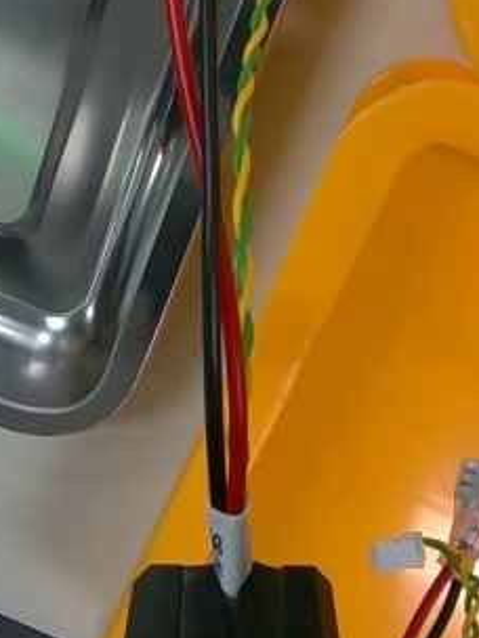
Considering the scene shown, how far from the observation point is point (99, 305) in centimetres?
28.6

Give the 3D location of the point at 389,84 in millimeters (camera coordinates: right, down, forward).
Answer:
(44, -68, 235)

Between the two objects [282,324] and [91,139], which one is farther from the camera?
[91,139]

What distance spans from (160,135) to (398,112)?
0.319ft

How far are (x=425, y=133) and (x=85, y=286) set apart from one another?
146 millimetres

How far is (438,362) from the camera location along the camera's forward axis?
28.4 centimetres

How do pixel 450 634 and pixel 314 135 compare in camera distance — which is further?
pixel 450 634

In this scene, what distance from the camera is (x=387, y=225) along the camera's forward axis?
0.263 meters

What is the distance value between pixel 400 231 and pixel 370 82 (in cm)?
5.0

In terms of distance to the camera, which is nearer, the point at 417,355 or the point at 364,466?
the point at 417,355

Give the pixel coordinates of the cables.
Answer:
(211, 147)

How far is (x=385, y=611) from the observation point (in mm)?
337

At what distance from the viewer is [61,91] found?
257 millimetres

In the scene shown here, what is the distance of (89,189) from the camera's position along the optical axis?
27.2cm

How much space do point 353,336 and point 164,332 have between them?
66 millimetres

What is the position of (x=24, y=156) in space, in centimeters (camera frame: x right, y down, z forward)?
(-7.1, -5.4, 27.0)

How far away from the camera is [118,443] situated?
321 millimetres

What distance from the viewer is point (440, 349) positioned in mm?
282
